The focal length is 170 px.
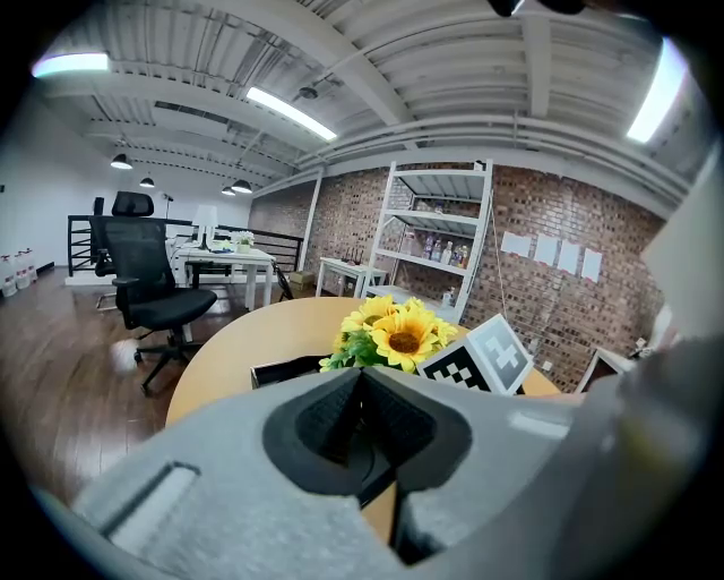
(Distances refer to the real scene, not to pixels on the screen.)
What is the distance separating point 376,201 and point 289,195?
306.6 centimetres

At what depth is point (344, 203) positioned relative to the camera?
2937 millimetres

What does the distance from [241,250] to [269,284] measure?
0.41 metres

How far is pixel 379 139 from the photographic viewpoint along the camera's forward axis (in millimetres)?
2002

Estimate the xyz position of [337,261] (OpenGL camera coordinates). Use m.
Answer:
(-0.333, 0.375, -2.392)

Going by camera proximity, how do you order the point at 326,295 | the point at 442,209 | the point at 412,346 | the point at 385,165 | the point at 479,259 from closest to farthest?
the point at 412,346
the point at 479,259
the point at 442,209
the point at 385,165
the point at 326,295

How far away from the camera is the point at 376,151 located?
2437 mm

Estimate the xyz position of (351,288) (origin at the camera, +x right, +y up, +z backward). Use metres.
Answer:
(-0.166, -0.014, -2.851)

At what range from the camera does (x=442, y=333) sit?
0.21 meters

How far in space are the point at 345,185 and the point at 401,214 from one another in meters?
1.90

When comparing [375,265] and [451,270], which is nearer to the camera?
[451,270]

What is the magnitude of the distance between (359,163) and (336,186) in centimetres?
62.9

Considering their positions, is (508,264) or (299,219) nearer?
(508,264)

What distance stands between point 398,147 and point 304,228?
2.59 m

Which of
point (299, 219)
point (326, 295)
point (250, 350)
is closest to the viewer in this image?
point (250, 350)

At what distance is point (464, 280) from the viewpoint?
124.4 cm

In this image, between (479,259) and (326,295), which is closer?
(479,259)

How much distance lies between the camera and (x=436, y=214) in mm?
1373

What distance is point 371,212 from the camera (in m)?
2.58

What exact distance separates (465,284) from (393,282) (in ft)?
3.82

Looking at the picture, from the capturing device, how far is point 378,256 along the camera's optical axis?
2507 mm

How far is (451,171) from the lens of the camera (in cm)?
124.9

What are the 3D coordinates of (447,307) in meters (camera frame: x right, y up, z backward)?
(0.909, -0.212, -1.679)
